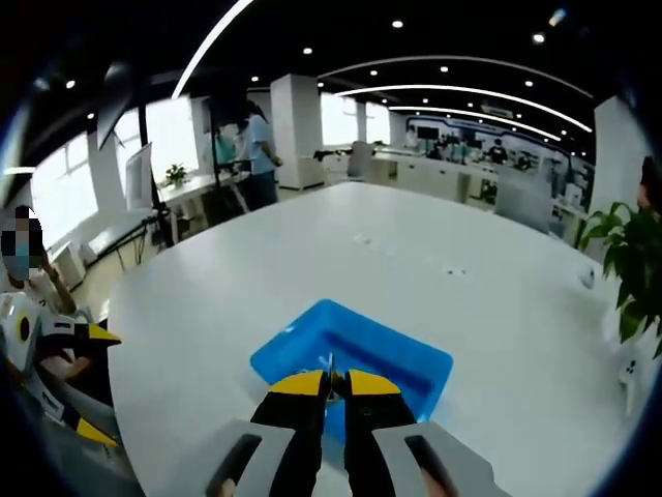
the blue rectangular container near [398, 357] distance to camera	22.1 cm
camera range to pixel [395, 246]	48.1 cm
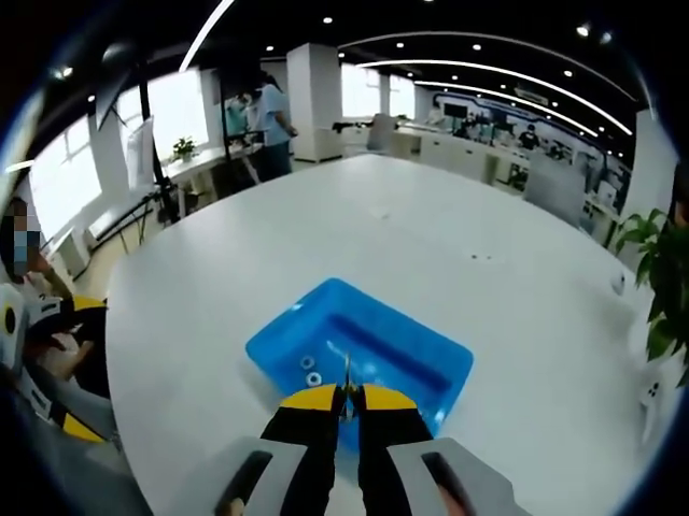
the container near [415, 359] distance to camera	21.4 cm
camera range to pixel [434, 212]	49.4 cm
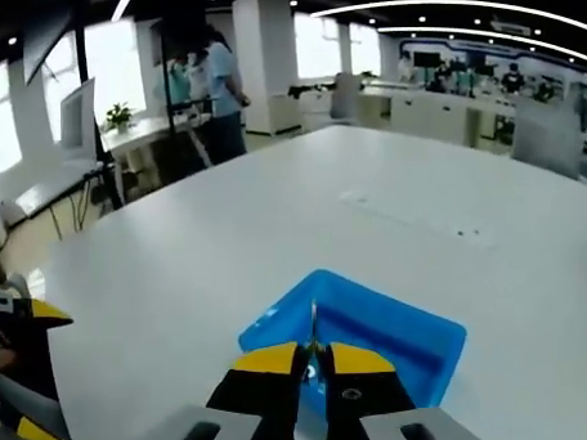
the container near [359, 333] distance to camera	26.3 cm
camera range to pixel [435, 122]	210.4 cm
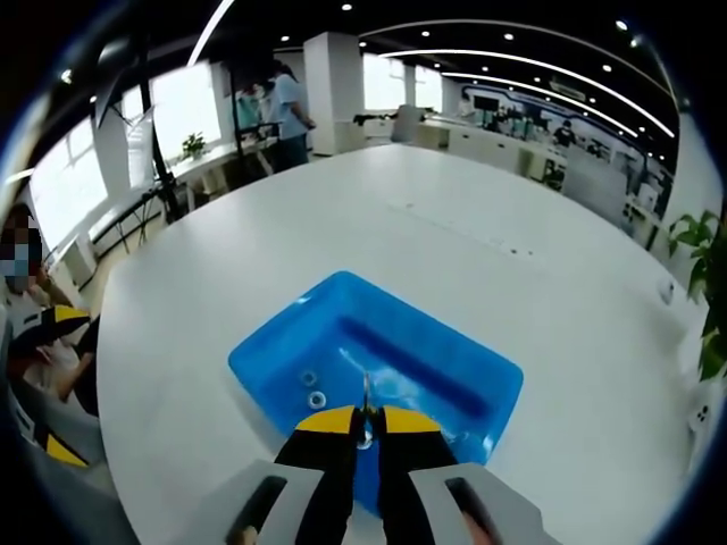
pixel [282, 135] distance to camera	160.1 cm
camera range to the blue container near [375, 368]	19.1 cm
